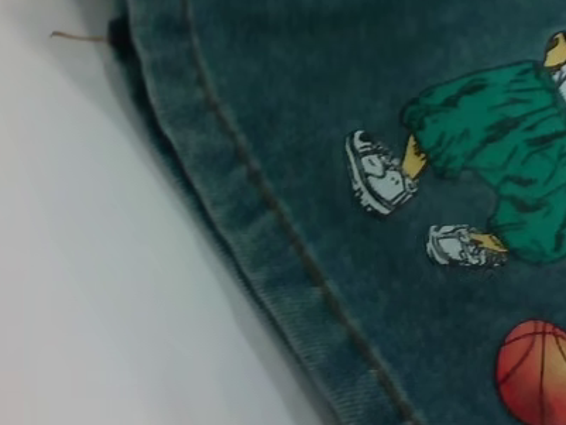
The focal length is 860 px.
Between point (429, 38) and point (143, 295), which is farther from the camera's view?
point (429, 38)

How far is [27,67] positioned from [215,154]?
0.162 feet

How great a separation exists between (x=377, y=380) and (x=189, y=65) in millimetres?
90

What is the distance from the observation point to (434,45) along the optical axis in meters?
0.249

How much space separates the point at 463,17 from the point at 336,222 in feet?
0.275

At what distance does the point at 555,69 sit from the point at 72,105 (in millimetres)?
145

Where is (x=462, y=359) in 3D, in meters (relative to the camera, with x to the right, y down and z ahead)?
(0.044, 0.036, 0.214)

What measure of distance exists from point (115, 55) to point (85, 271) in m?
0.057

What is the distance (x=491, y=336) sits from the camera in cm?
21.9

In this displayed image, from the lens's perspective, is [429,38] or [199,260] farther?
[429,38]

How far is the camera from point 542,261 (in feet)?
0.766

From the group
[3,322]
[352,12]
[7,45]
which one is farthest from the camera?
[352,12]

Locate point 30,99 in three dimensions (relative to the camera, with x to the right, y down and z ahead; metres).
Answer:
(-0.060, -0.027, 0.206)

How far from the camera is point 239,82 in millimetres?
220

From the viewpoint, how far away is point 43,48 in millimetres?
213

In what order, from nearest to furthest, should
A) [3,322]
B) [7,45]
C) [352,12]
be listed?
[3,322] < [7,45] < [352,12]

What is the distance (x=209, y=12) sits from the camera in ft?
0.722

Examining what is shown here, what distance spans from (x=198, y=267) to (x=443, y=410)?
0.068 meters

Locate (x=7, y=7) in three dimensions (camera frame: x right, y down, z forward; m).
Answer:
(-0.068, -0.051, 0.214)

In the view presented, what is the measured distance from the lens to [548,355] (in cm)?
22.3

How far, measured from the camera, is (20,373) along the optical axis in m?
0.183

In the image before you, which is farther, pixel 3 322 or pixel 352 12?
pixel 352 12

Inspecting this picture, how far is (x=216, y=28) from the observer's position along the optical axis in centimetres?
22.1
